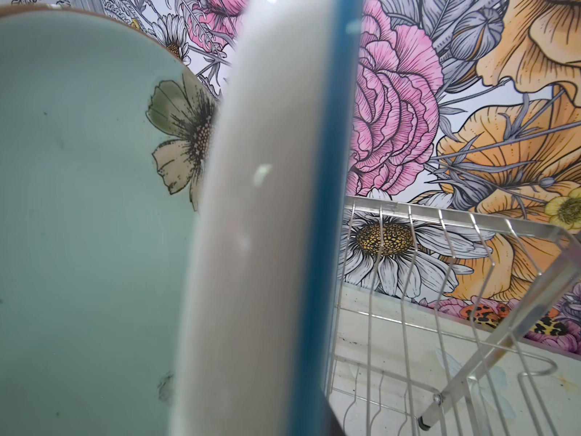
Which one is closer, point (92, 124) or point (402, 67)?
point (92, 124)

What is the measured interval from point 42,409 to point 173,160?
125mm

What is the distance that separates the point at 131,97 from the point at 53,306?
0.098 m

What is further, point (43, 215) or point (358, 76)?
point (358, 76)

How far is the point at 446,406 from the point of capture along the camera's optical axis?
0.323 metres

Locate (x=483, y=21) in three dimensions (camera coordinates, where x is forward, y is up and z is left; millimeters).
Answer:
(336, 221, -230)

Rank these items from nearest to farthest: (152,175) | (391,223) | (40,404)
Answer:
(40,404) → (152,175) → (391,223)

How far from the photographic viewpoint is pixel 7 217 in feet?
0.241

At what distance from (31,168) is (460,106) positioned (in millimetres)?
465

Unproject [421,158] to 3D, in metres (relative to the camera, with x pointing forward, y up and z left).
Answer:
(0.428, 0.089, -0.210)

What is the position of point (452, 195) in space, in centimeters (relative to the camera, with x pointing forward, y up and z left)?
(44.0, 3.4, -26.8)

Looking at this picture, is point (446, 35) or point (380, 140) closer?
point (446, 35)

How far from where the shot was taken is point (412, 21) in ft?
1.165

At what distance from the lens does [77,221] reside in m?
0.097

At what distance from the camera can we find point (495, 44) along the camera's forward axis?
0.342 meters

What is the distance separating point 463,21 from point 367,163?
19.7 cm

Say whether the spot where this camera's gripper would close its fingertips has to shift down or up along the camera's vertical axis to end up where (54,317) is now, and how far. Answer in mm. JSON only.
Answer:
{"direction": "up", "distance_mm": 19}

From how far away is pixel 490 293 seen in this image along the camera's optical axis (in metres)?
0.504

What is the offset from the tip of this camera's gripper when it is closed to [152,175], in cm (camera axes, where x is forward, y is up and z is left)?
(4.7, 7.8, 7.1)

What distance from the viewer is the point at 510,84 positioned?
35.5 centimetres

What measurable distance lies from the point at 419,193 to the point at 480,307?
270 millimetres

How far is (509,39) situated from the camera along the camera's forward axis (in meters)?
0.336

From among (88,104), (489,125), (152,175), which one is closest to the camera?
(88,104)

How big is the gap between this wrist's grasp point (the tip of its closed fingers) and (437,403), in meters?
0.355

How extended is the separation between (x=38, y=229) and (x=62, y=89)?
0.172 feet

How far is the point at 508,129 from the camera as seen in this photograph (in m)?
0.376

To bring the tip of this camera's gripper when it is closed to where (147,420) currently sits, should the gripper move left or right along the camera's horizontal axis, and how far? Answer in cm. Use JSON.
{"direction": "left", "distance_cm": 6.0}
